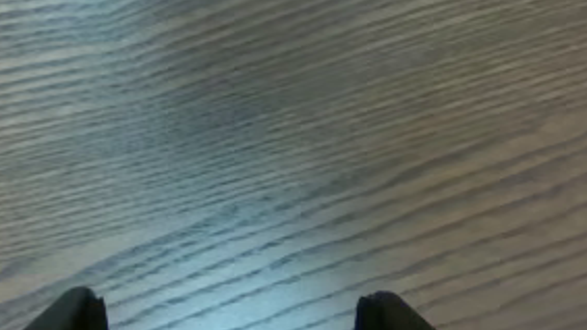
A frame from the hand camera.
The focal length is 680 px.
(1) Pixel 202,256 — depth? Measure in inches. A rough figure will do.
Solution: Approximately 10 inches
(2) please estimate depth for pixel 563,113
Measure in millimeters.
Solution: Approximately 263 millimeters
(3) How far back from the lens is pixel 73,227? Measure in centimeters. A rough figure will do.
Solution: Approximately 25 centimeters
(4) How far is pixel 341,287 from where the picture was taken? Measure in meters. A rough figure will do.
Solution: Approximately 0.28 meters
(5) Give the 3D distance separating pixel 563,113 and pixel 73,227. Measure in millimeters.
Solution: Approximately 189 millimeters
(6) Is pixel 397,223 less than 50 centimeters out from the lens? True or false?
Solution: True
